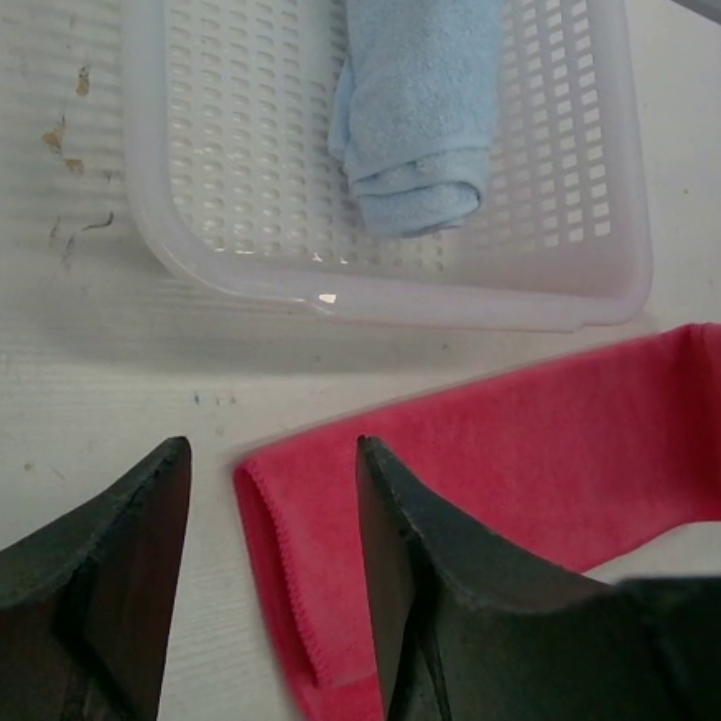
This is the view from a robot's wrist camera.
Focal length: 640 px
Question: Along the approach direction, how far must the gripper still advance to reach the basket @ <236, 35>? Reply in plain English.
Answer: Approx. 259 mm.

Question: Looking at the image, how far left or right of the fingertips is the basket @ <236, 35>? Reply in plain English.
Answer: 29 mm left, more or less.

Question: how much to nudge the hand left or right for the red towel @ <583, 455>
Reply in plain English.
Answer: Something like 184 mm right.

